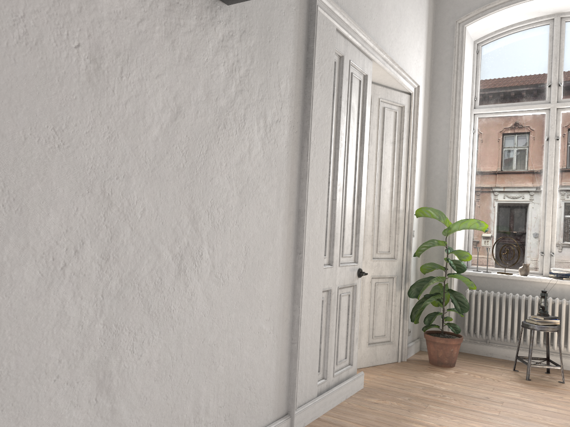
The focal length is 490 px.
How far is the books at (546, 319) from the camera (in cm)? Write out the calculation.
Endpoints: (528, 317), (559, 319)
Physical size ≈ 30.3 cm
Size in pixels = √((559 − 528)² + (319 − 317)²) = 31 px
Depth = focal length × physical size / size in pixels = 490 × 30.3 / 31 = 478.9 cm
